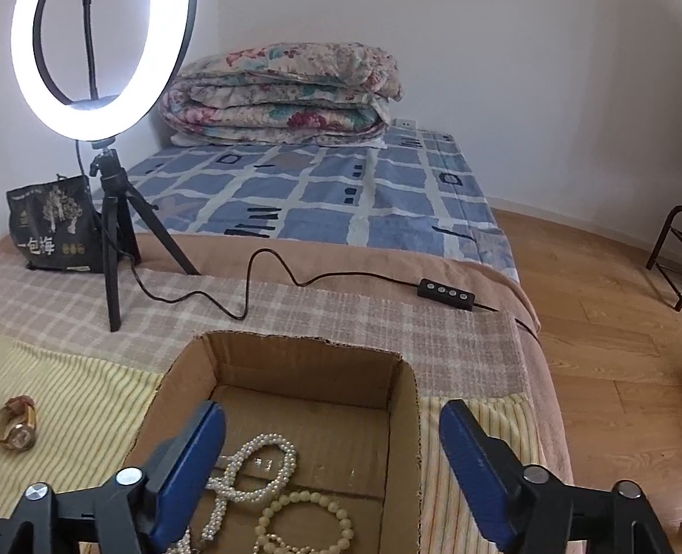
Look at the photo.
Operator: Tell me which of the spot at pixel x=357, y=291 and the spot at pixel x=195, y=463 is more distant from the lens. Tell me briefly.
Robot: Probably the spot at pixel x=357, y=291.
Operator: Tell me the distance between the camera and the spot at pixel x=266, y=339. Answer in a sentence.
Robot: It's about 259 millimeters away.
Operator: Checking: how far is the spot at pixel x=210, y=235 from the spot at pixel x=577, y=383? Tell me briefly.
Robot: Roughly 867 millimeters.
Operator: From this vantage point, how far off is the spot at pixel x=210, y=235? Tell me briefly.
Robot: Depth: 515 millimeters.
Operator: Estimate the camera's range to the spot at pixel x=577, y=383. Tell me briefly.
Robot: Maybe 696 millimeters.
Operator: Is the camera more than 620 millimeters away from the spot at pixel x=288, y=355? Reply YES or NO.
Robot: NO.
